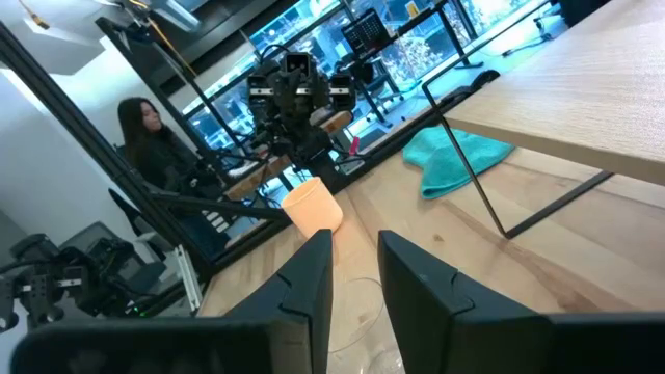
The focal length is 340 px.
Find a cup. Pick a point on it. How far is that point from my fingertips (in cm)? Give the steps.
Where the fingertips would meet: at (363, 244), depth ~ 10.9 cm
Cup: at (310, 206), depth ~ 57.7 cm
Ahead = object depth - fingertip depth = 57.7 - 10.9 = 46.8 cm
Right of the fingertips ~ -4.6 cm
Down from the fingertips ~ 1.5 cm
Straight-line distance = sqrt(ahead**2 + right**2 + down**2) = sqrt(46.8**2 + (-4.6)**2 + 1.5**2) = 47.0 cm
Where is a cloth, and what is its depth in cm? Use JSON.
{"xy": [479, 145], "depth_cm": 51.2}
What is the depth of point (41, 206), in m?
3.232
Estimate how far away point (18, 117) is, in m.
3.093
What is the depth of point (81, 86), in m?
3.155
